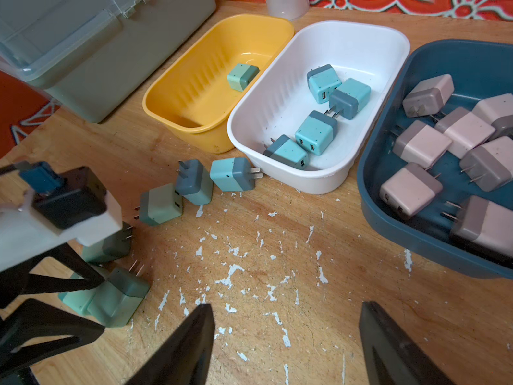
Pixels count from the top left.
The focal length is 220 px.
The end effector points straight at the white tray @ (365, 52) after shifting 0.12m to the right and 0.11m up.
Lining up the fingers on the blue tray @ (495, 69) means moving them 0.25m to the right and 0.09m up.
As far as I can tell, the blue tray @ (495, 69) is 0.26m from the camera.
The teal plug @ (315, 131) lies roughly 0.23m from the fingertips.
Projected onto the approach axis, the distance from the fingertips to the white tray @ (365, 52) comes to 0.32m.
